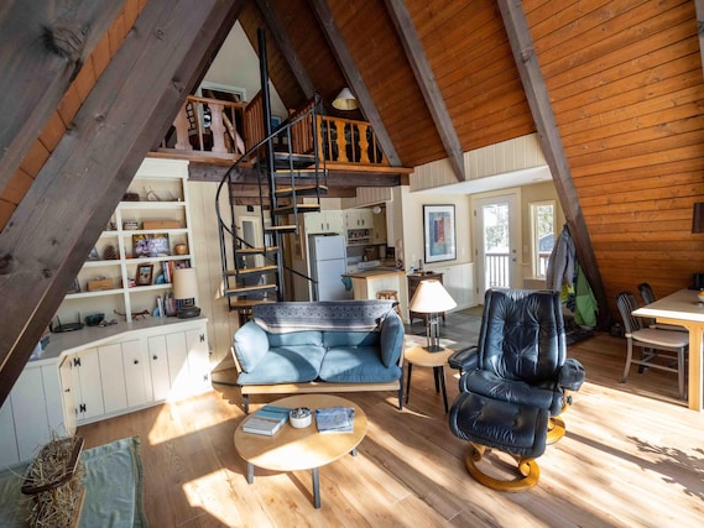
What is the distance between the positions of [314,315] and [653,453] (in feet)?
9.13

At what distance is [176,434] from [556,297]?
325 cm

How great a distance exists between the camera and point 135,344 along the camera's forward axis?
352cm

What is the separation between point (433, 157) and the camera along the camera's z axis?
5.49 meters

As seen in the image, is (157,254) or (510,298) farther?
(157,254)

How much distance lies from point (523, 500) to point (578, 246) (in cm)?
334

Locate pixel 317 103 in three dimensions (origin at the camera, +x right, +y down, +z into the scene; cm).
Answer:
(-38, -173, 401)

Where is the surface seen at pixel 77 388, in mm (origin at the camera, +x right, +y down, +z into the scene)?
(-2434, 1107, 3249)

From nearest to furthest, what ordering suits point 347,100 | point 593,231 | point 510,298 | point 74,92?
point 74,92, point 510,298, point 593,231, point 347,100

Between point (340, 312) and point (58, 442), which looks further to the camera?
point (340, 312)

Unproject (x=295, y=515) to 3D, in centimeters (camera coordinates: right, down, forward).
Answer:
(-33, 144, 214)

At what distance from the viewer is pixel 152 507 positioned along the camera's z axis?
223cm

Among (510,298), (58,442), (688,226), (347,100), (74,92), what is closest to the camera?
(74,92)

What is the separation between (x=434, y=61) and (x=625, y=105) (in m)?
1.93

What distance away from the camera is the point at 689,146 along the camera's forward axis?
10.5ft

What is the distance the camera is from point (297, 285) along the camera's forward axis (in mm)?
7804

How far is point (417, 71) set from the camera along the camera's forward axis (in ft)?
14.0

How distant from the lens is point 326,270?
265 inches

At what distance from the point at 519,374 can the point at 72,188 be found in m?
2.98

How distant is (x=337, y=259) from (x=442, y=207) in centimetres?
209

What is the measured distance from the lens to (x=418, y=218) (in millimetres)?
6281

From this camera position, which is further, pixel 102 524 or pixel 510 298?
pixel 510 298

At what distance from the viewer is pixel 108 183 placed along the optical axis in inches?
53.2
